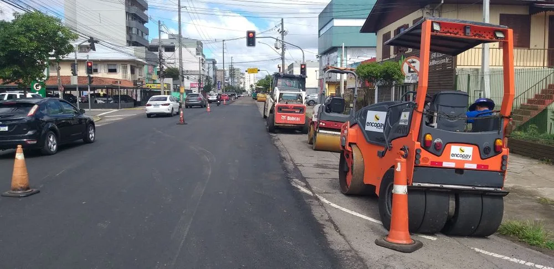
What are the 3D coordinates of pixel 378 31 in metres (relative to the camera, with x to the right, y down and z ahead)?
(6.60, -6.70, 28.84)

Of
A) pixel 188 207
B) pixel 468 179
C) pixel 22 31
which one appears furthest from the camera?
pixel 22 31

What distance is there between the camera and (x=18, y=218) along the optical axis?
6207 mm

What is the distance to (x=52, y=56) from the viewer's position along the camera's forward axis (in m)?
24.1

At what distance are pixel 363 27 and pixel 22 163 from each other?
25.2 meters

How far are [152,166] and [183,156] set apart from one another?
1.81 m

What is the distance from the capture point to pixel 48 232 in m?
5.61

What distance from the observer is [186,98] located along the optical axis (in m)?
45.9

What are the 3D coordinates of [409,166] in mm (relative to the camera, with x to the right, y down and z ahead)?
(1639, 393, 5461)

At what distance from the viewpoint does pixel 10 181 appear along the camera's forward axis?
8523 mm

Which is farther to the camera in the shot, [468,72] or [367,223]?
[468,72]

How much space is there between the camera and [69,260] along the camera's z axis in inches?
186

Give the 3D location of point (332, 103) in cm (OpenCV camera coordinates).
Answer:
(177, -98, 1408)

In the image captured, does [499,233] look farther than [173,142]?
No

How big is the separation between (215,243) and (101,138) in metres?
12.2

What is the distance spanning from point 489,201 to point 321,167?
581cm

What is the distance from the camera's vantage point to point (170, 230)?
5770 millimetres

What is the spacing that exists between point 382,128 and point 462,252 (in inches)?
85.5

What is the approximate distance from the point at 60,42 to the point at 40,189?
18276 millimetres

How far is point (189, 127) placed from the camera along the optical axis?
2112cm

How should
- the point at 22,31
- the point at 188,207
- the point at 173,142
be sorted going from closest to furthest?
the point at 188,207
the point at 173,142
the point at 22,31

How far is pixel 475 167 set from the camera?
548 cm
